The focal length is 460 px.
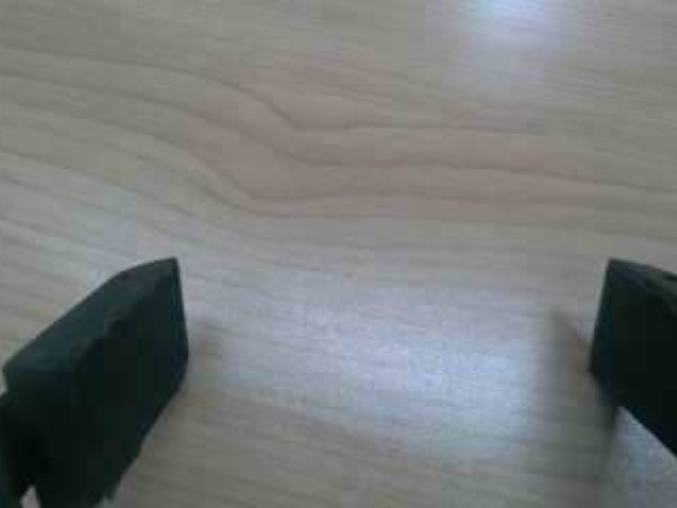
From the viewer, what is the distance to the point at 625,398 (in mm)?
86

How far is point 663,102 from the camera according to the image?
133mm

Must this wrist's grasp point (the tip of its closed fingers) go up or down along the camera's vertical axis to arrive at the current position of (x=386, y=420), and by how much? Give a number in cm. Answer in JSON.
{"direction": "down", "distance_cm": 2.9}

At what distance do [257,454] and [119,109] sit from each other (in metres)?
0.10

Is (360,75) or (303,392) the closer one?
(303,392)

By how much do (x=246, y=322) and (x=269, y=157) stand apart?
47 millimetres

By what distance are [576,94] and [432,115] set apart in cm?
4.4

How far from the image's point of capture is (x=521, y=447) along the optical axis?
9.4 cm

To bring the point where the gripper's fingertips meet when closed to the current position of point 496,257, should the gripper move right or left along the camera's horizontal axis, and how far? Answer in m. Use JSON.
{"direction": "right", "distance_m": 0.028}

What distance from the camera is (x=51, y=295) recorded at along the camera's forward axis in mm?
111

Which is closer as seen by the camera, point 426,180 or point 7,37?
point 426,180

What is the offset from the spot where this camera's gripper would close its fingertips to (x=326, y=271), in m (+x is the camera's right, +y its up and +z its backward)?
(-0.014, 0.002, -0.001)

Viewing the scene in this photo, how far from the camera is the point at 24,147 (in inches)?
5.15

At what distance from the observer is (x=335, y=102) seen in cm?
13.5

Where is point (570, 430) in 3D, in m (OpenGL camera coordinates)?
(0.049, -0.037, -0.096)

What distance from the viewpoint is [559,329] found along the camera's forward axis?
105mm

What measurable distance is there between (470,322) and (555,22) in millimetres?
109

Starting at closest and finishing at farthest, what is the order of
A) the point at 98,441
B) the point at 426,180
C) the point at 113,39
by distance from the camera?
the point at 98,441 → the point at 426,180 → the point at 113,39

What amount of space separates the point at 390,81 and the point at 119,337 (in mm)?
107

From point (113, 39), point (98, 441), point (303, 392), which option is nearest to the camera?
point (98, 441)

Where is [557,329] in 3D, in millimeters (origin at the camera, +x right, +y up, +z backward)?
(51, -17, -105)

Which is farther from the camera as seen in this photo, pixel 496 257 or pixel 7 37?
pixel 7 37

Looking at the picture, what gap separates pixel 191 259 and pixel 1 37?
0.11 meters

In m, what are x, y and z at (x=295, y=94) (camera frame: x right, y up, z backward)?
(-0.013, 0.048, -0.137)

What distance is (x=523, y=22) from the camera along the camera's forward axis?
0.15m

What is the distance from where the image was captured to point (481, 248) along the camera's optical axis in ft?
0.38

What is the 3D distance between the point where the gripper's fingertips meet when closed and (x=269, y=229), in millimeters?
32
